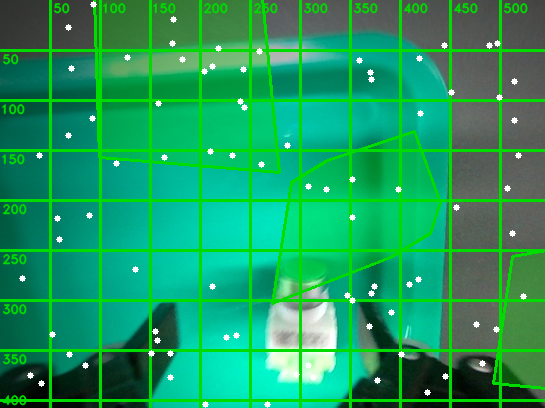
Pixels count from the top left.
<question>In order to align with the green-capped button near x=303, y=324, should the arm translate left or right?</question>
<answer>Right.</answer>
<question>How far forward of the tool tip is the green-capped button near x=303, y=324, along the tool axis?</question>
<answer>0.022 m.</answer>
